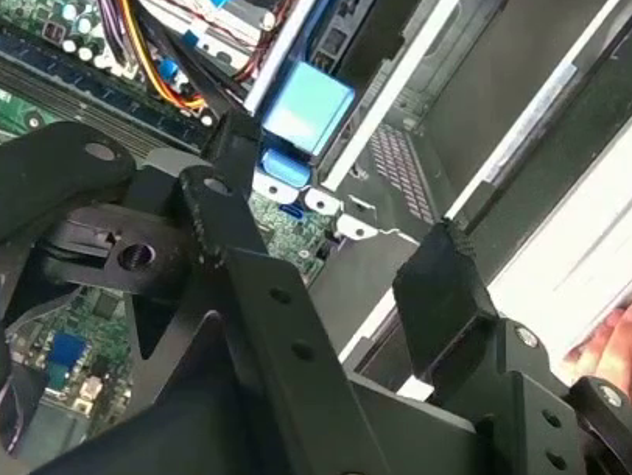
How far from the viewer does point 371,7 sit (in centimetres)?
19.6

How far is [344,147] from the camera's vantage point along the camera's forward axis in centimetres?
21.9

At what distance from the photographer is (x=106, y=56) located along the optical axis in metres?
0.317

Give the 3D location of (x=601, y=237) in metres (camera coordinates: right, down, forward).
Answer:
(0.191, 0.000, 0.416)

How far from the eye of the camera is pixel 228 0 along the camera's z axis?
27.7cm

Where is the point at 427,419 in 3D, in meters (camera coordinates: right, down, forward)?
(0.016, 0.026, 0.089)

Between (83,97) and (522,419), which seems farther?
(83,97)

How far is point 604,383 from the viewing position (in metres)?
0.115

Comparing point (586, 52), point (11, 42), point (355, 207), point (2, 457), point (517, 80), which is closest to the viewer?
point (2, 457)

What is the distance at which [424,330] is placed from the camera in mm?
131

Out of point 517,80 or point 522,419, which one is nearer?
point 522,419

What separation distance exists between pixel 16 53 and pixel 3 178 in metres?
0.270

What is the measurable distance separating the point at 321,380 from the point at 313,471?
0.014m

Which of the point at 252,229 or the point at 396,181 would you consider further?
the point at 396,181

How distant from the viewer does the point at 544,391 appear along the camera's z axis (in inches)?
3.82

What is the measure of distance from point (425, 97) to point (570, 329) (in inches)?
8.44

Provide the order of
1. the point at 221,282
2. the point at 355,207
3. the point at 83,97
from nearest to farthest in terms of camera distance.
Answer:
the point at 221,282 < the point at 355,207 < the point at 83,97

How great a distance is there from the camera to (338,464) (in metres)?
0.065

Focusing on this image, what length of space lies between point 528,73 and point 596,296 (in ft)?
0.802

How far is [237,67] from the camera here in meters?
0.303

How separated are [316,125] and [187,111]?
0.148m

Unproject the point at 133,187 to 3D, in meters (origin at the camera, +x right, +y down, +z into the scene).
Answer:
(-0.031, -0.009, 0.106)

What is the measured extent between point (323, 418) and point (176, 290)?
4.6cm
